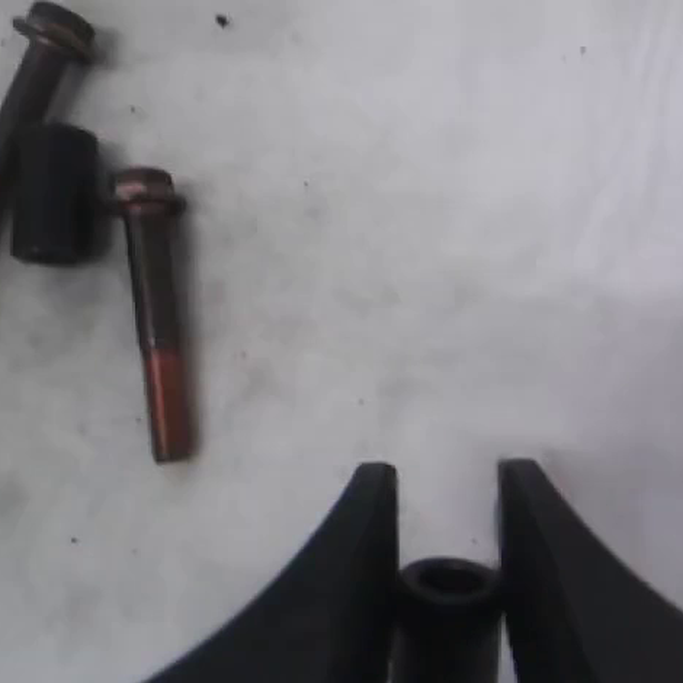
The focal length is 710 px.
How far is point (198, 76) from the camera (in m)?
0.199
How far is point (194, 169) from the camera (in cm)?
19.5
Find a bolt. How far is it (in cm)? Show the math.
Pixel: (144, 199)
Edge pixels: (140, 168), (190, 452)
Size in the image = sqrt((190 - 140)**2 + (452 - 168)**2) = 288 px
Physical size ~ 7.3 cm
Depth = focal length * physical size / size in the image = 710 * 7.3 / 288 = 18.0 cm
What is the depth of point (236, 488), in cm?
18.0
